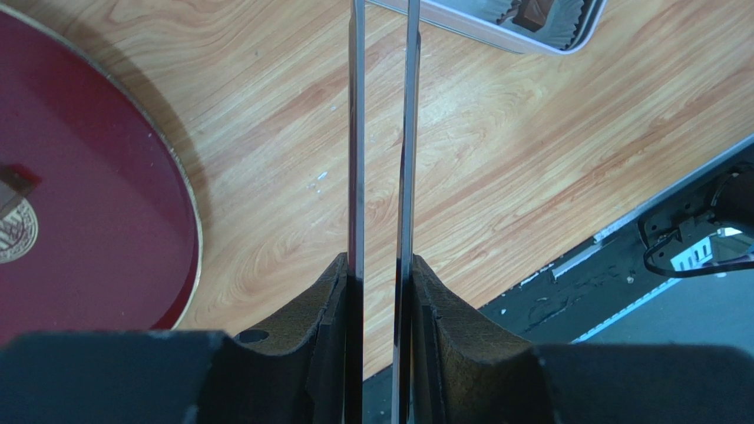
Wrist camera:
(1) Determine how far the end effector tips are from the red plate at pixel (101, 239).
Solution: The gap is 258 millimetres.
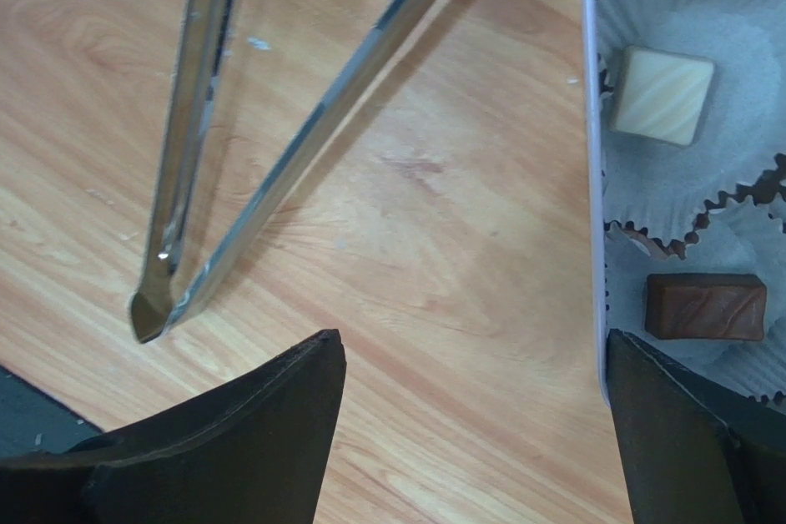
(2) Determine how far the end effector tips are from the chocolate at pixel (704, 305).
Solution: The gap is 77 millimetres.
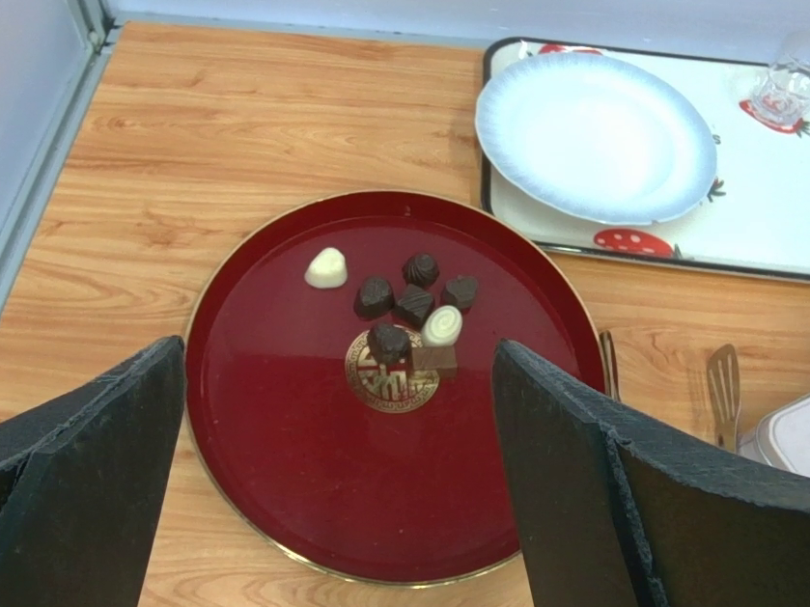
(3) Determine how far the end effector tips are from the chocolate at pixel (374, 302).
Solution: The gap is 330 millimetres.
